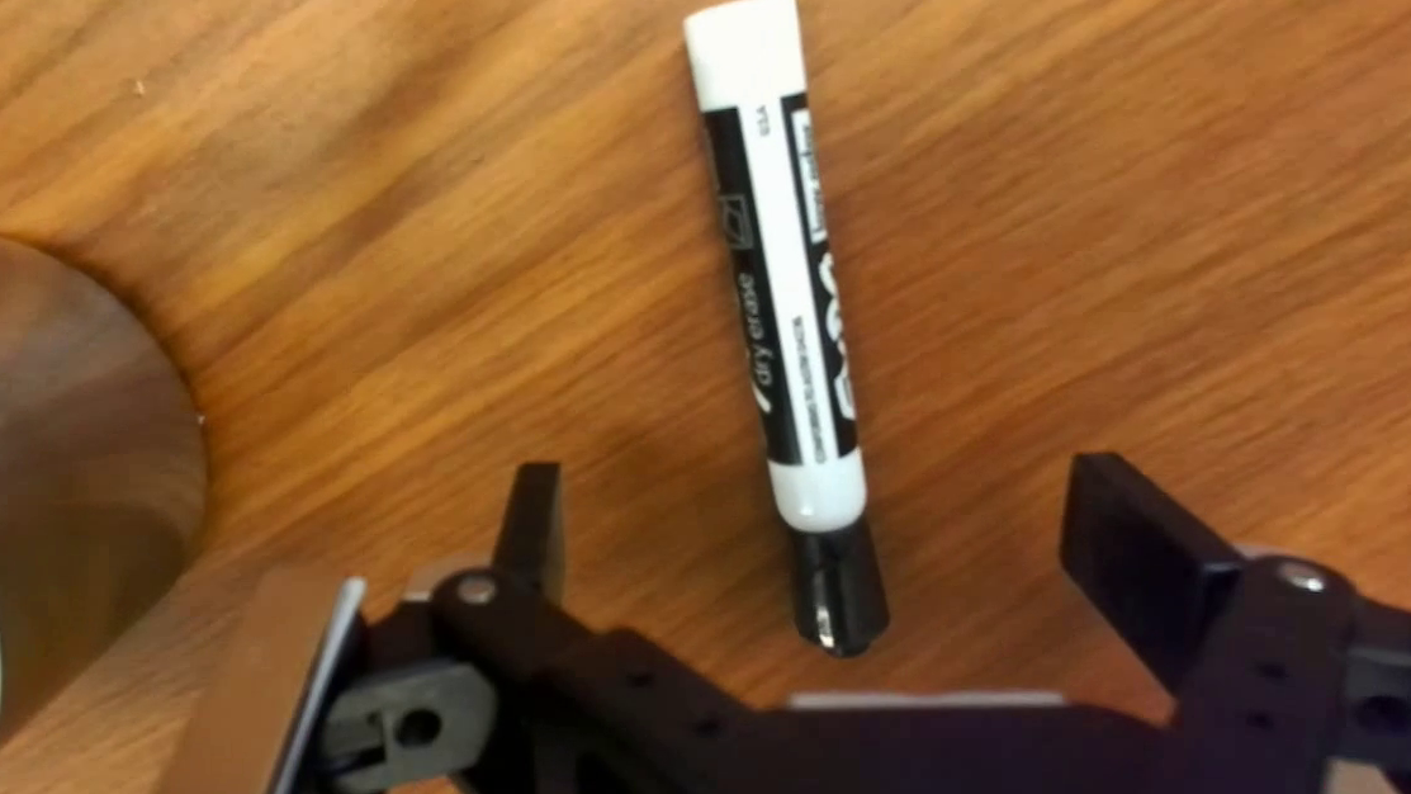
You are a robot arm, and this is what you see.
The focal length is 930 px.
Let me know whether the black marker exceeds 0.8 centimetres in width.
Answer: yes
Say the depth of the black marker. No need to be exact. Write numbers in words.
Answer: seventeen centimetres
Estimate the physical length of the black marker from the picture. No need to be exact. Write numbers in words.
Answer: thirteen centimetres
